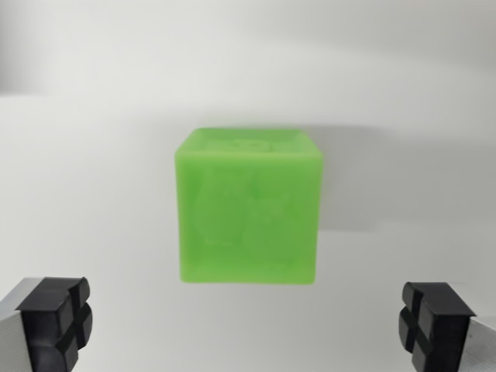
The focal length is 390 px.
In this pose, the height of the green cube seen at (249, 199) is 0.051 meters.
